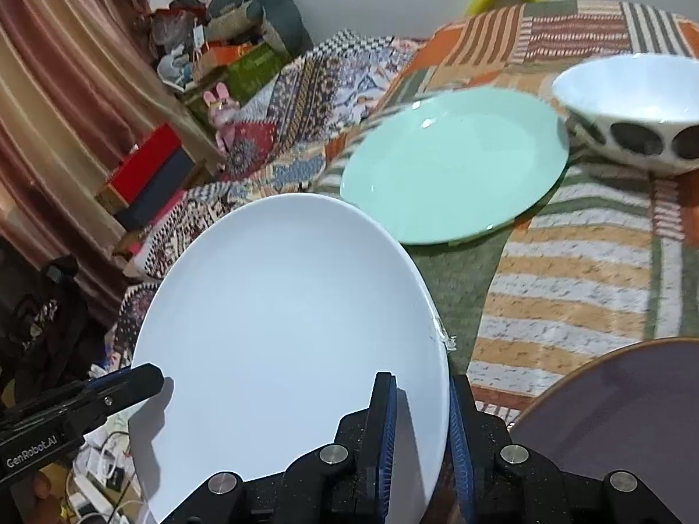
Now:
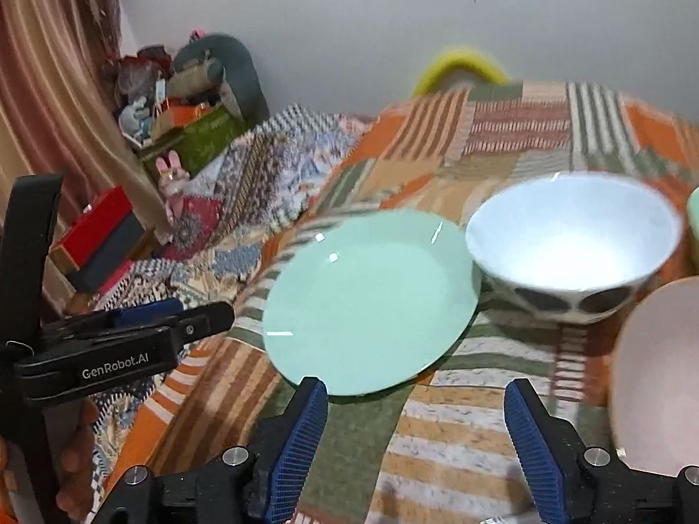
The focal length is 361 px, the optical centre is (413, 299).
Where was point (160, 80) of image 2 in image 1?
[197, 27]
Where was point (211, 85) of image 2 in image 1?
[252, 25]
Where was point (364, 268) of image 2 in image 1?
[445, 138]
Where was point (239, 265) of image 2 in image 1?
[299, 176]
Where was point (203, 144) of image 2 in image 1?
[249, 80]
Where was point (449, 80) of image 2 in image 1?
[499, 3]
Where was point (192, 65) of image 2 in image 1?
[229, 9]
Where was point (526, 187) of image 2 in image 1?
[601, 62]
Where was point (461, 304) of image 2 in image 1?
[551, 160]
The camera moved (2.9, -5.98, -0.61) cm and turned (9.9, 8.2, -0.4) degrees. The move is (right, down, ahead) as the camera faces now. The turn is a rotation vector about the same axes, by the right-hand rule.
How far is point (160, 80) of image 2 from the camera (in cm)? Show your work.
In image 1: (197, 27)
Lens distortion: too large to triangulate
Estimated depth ≈ 113.2 cm
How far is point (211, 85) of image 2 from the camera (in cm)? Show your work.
In image 1: (252, 25)
Lens distortion: too large to triangulate
Estimated depth ≈ 120.3 cm
